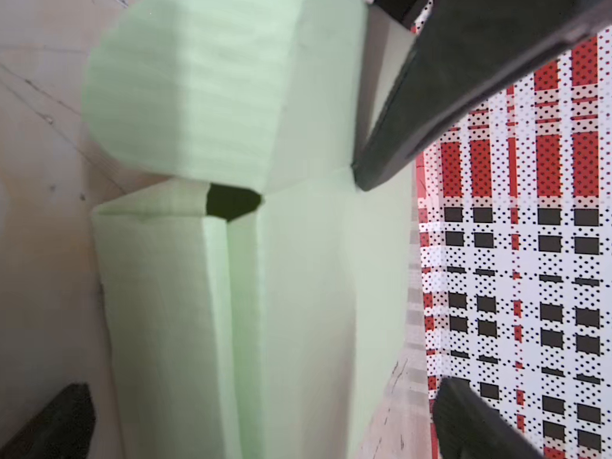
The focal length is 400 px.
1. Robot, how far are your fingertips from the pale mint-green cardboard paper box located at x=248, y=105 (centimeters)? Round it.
7 centimeters
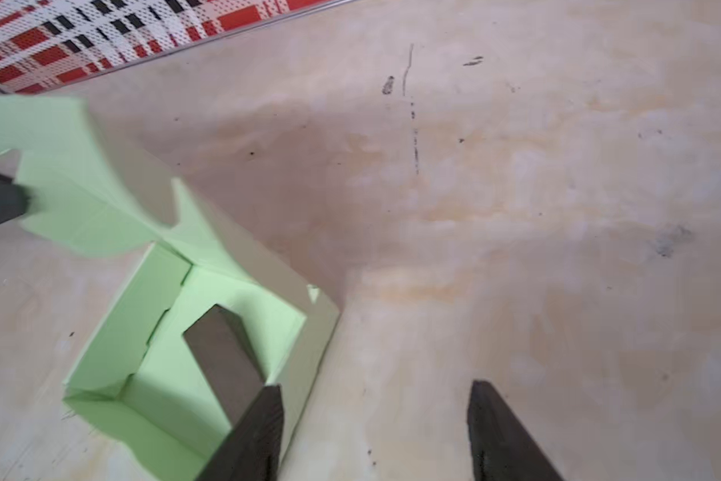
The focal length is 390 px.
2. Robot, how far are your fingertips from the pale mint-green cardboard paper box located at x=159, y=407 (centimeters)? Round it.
23 centimeters
